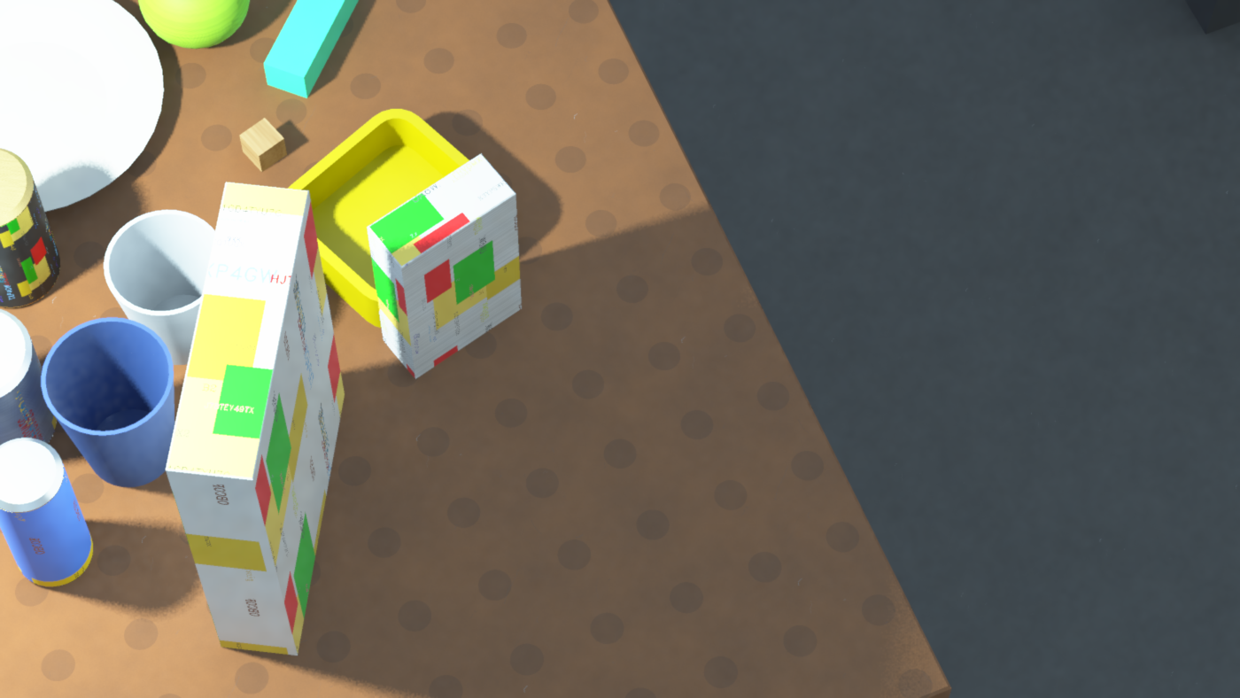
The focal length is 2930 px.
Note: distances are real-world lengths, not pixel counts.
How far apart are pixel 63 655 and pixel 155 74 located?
453 millimetres

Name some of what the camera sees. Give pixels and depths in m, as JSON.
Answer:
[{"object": "box", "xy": [446, 265], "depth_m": 1.972}]

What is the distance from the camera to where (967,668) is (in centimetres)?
284.3

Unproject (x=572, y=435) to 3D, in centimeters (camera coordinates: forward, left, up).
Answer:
(205.9, 3.3, -6.1)

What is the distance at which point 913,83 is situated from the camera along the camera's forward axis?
314.8 cm

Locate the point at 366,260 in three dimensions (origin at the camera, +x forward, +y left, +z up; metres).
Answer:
(2.118, 0.184, 0.064)

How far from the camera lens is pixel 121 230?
6.620 ft

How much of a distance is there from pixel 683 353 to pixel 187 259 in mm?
358

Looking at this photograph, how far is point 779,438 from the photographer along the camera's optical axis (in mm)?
2058

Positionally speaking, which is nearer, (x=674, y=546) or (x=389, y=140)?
(x=674, y=546)

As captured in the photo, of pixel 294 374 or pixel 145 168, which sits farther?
pixel 145 168

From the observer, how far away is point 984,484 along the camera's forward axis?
2.933 meters

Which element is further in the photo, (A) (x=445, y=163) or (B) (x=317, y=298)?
(A) (x=445, y=163)

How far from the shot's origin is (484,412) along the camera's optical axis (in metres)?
2.066

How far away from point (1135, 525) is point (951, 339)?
10.62 inches

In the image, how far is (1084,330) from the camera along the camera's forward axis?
9.884 feet

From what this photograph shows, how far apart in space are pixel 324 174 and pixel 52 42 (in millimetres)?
253

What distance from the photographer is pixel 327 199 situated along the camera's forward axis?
2.141 m
